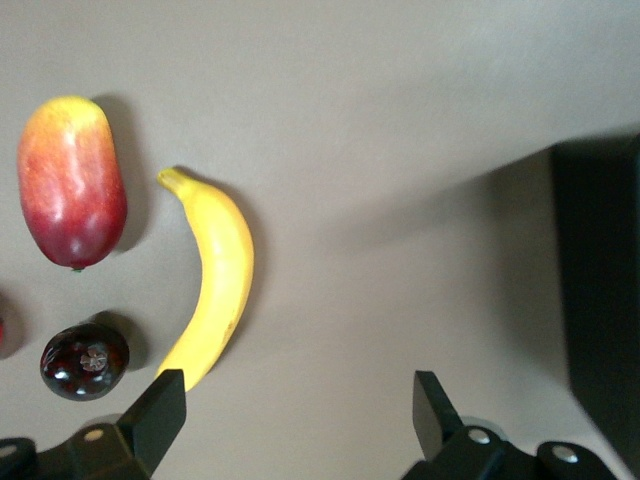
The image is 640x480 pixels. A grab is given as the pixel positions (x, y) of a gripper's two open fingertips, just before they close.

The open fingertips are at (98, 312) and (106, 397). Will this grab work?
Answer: Yes

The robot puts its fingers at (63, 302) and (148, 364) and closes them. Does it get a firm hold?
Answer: No

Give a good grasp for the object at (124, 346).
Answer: [[54, 319], [129, 389]]

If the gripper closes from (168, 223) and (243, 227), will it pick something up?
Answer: No

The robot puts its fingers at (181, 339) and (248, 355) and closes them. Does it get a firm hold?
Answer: No

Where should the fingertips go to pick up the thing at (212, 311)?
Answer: [[195, 279], [268, 282]]

